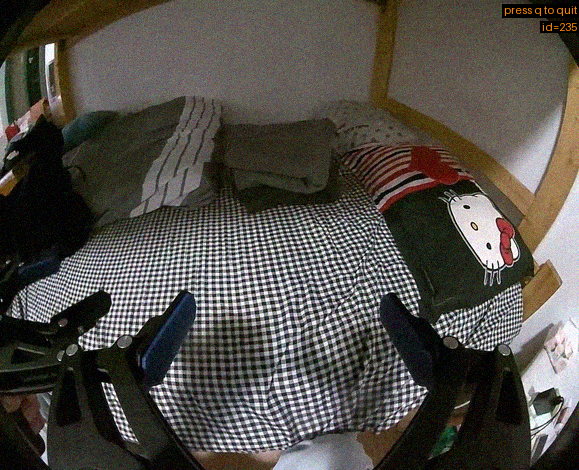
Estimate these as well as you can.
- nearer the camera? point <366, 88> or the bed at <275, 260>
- The bed at <275, 260>
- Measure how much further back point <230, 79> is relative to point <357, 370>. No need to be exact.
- 654 millimeters
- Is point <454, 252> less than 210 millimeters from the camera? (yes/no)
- No
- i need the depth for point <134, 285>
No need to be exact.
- 386 millimeters
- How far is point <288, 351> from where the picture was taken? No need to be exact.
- 319 millimeters
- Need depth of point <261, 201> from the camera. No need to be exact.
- 562 millimeters
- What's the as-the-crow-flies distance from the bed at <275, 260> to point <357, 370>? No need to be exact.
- 266 millimeters
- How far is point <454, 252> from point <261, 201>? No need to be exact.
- 473 millimeters
